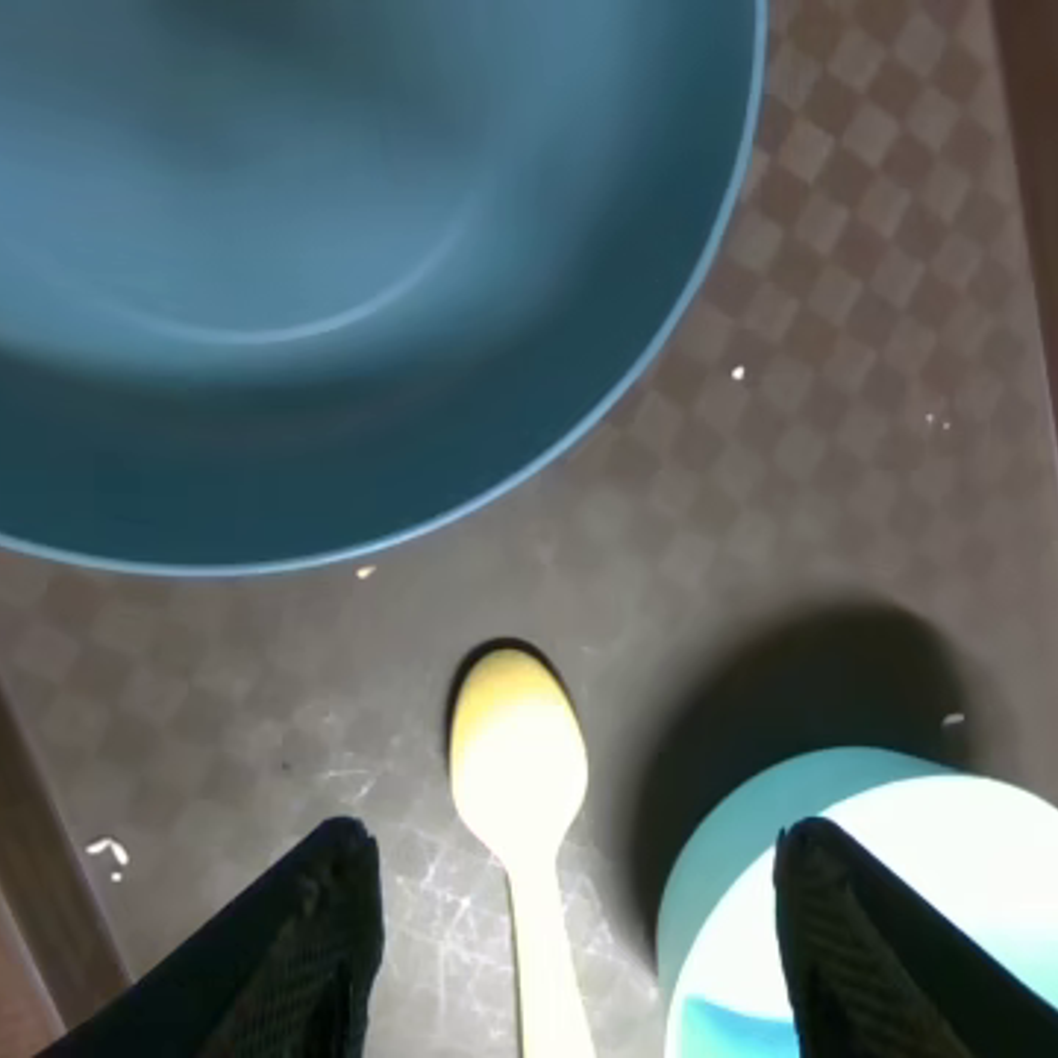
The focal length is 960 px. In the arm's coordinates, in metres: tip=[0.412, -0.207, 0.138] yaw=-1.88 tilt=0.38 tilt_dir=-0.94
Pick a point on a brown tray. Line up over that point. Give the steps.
Brown tray: at (821, 559)
Going straight down, the gripper lands at: (434, 585)
Error right in the picture ≈ 0.101 m
Error up in the picture ≈ 0.003 m
Picture right, in the arm's axes = (cos(yaw), sin(yaw)) = (cos(-1.88), sin(-1.88)) = (-0.304, -0.953)
Picture up, in the arm's axes = (-sin(yaw), cos(yaw)) = (0.953, -0.304)
Move = error right · picture right + error up · picture up = 0.101 · (-0.304, -0.953) + 0.003 · (0.953, -0.304) = (-0.028, -0.097) m
Goal = tip + move = (0.412, -0.207) + (-0.028, -0.097) = (0.384, -0.304) m
Length of the move = √((-0.028)² + (-0.097)²) = 0.101 m
Lined up before moving (within 0.02 m)? 0.101 ≥ 0.02, so no
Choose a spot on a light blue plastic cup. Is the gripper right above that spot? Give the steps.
Light blue plastic cup: at (991, 853)
Going straight down, the gripper lands at: (434, 585)
Error right in the picture ≈ 0.142 m
Error up in the picture ≈ -0.073 m
Picture right, in the arm's axes = (cos(yaw), sin(yaw)) = (cos(-1.88), sin(-1.88)) = (-0.304, -0.953)
Picture up, in the arm's axes = (-sin(yaw), cos(yaw)) = (0.953, -0.304)
Move = error right · picture right + error up · picture up = 0.142 · (-0.304, -0.953) + (-0.073) · (0.953, -0.304) = (-0.113, -0.113) m
Goal = tip + move = (0.412, -0.207) + (-0.113, -0.113) = (0.299, -0.320) m
Length of the move = √((-0.113)² + (-0.113)²) = 0.160 m
Lined up (within 0.02 m)? 0.160 ≥ 0.02, so no
